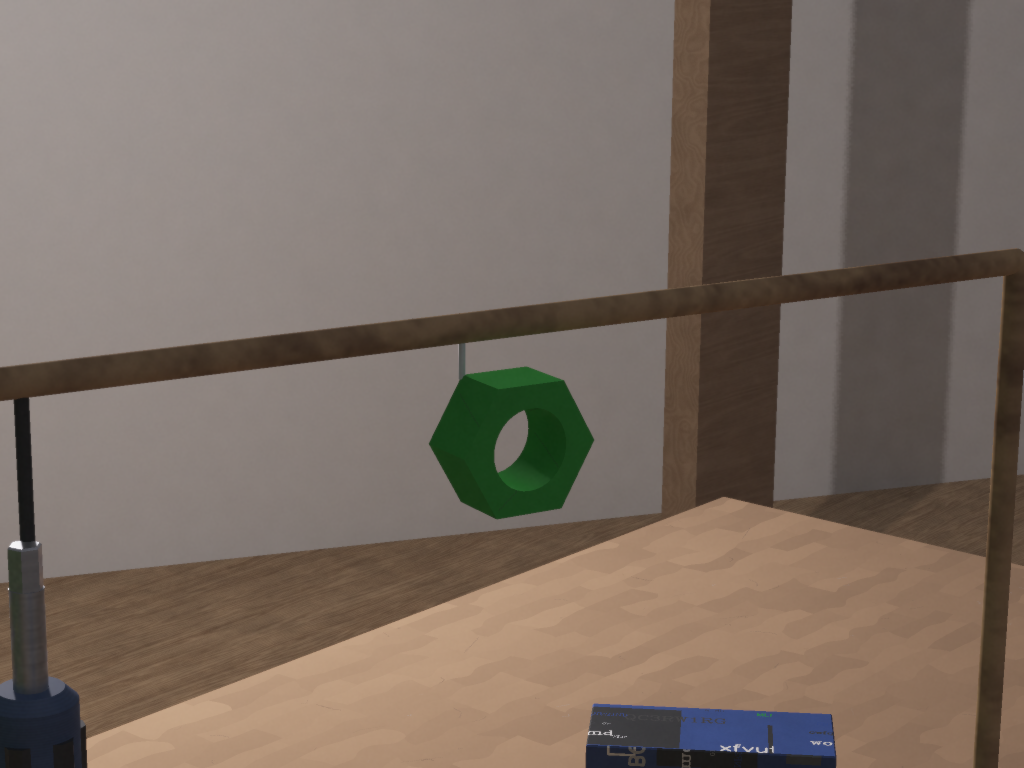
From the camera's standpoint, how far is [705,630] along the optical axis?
61.65 inches

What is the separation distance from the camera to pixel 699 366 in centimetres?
316.2

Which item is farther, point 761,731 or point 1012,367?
point 761,731

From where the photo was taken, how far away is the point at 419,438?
148.34 inches

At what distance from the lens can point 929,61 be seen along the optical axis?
395.0cm

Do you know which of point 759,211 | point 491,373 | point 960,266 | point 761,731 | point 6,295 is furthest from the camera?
point 6,295

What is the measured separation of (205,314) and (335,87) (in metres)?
0.416

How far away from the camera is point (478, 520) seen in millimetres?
3841

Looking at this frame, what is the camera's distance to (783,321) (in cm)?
396.5

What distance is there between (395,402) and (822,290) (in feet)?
10.357

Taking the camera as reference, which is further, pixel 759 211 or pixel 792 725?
pixel 759 211

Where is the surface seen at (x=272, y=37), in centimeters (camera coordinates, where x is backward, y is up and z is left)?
(-352.3, 54.2, 37.4)

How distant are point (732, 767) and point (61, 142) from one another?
247.4 centimetres

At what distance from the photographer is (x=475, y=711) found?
141.9 cm

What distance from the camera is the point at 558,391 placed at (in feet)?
1.772

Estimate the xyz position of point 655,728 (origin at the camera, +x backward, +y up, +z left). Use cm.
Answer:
(-120.2, -18.4, -7.7)

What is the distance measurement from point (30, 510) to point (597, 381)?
3.379 meters
